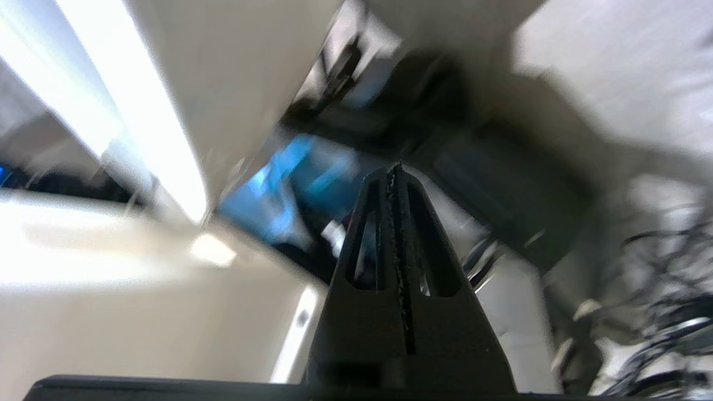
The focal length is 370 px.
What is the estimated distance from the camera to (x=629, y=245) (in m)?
0.464

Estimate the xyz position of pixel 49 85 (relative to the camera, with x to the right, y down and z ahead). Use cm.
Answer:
(-25.4, -9.5, 30.1)

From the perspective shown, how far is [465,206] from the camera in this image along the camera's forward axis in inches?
14.01

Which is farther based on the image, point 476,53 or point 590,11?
point 476,53

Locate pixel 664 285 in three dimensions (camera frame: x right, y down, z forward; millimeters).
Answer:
(382, 105, 456)

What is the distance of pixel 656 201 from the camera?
0.420 metres

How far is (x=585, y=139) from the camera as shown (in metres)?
0.440

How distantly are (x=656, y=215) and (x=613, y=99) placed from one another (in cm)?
14.8

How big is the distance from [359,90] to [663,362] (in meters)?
0.531

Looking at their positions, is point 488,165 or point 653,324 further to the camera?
point 653,324

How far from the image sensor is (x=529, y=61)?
446 millimetres

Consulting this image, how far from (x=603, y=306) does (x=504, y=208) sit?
0.283 metres

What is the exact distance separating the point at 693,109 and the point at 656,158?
62 mm

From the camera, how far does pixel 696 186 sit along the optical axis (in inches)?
15.14

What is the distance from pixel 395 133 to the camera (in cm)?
39.6

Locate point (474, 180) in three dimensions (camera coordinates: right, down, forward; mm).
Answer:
(117, -21, 367)

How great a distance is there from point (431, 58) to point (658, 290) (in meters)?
0.413

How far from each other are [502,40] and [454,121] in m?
0.112

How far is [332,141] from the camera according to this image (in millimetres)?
414

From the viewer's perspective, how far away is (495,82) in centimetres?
48.6
